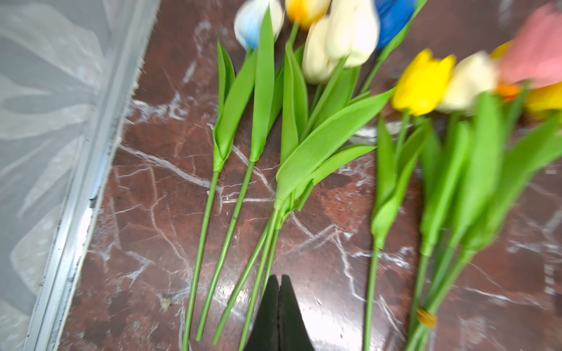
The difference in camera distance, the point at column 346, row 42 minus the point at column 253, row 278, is -6.4 centimeters.
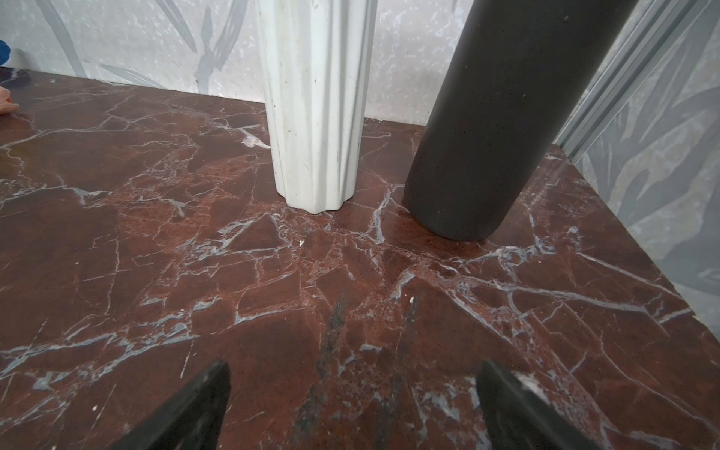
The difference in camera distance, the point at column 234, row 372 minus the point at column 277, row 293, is -3.5 centimeters.
